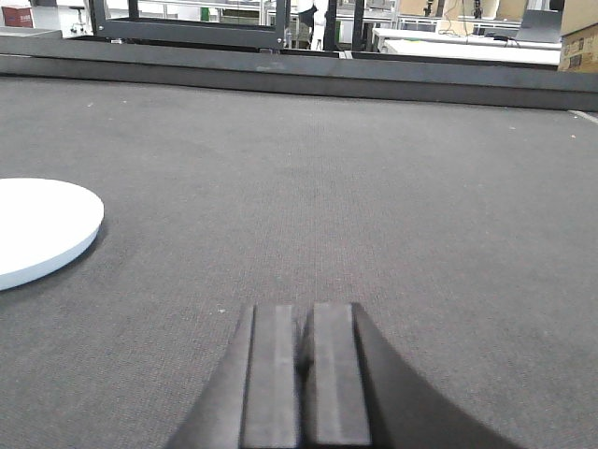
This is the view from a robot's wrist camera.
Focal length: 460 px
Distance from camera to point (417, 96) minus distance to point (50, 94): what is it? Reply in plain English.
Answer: In this image, point (417, 96) is behind point (50, 94) by roughly 0.155 m.
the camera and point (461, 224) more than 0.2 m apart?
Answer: Yes.
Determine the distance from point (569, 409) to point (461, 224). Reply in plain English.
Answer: The Euclidean distance from point (569, 409) to point (461, 224) measures 0.240 m.
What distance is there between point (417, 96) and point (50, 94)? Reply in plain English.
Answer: The vector from point (417, 96) to point (50, 94) has a length of 0.729 m.
